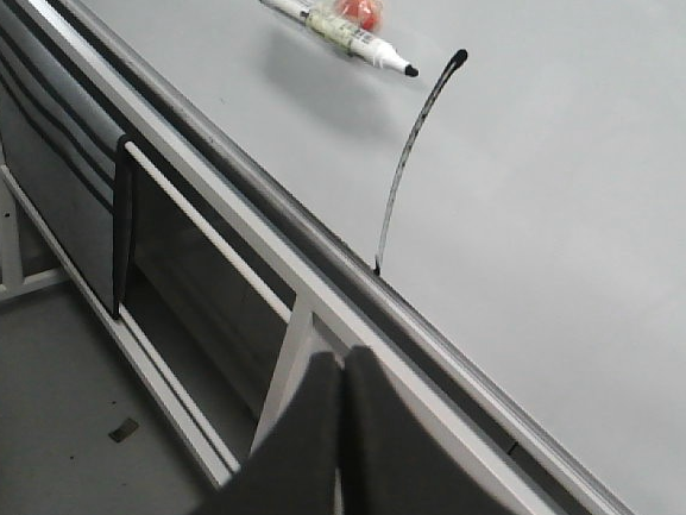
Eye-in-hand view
Checking: how far is the point at <496, 481> from my camera right now?
37 cm.
Checking: how far is the point at <118, 397> from my camera right now?
122 cm.
Checking: how far is the point at <493, 434> from my camera right now?
37 cm.
